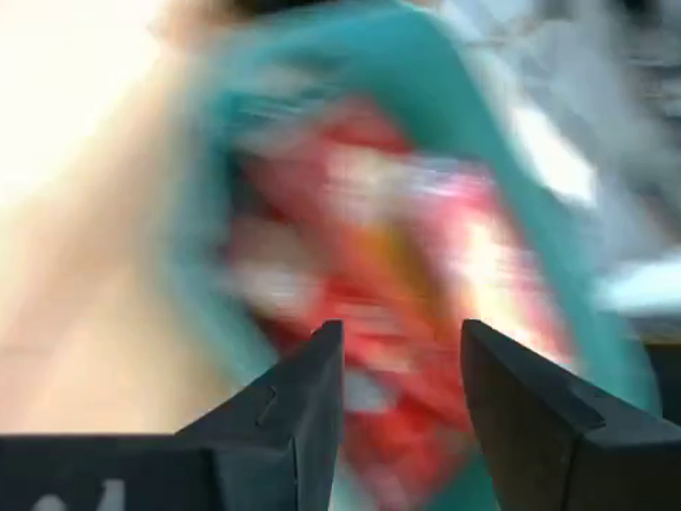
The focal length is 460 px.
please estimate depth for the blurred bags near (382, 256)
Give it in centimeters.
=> The camera is 20 centimeters from the blurred bags near (382, 256).
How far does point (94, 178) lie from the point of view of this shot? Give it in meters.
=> Close to 0.23 meters.
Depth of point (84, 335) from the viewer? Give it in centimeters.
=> It's roughly 21 centimeters from the lens.
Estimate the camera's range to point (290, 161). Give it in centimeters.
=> The depth is 19 centimeters.
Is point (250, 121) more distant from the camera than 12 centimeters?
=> Yep
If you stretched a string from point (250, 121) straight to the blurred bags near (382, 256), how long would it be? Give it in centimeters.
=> Best guess: 8 centimeters.
